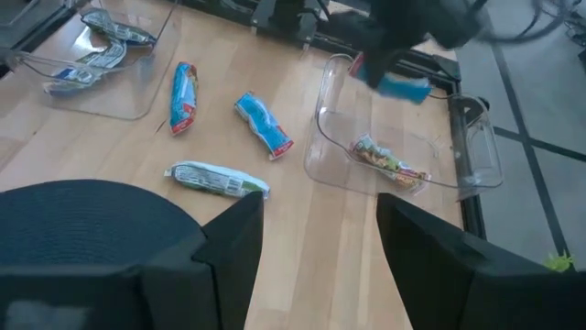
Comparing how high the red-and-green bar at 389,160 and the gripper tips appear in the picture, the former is higher.
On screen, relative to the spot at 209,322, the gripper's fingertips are higher.
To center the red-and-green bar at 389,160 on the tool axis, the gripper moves 14 centimetres right and 10 centimetres down.
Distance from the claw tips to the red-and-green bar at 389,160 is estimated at 39 centimetres.
